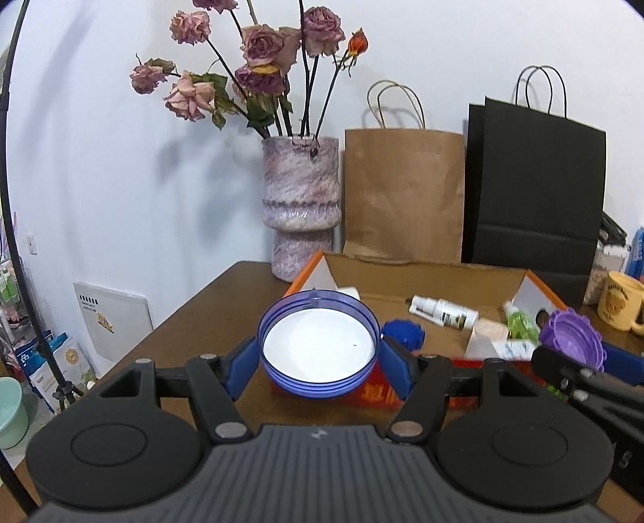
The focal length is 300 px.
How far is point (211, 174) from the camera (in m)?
0.60
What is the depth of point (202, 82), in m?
0.34
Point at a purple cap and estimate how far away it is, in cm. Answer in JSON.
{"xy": [572, 340], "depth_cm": 14.0}
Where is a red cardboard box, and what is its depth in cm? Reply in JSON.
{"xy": [427, 278], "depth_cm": 42.8}
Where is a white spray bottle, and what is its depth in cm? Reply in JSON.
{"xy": [443, 312], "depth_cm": 37.7}
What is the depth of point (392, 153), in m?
0.46
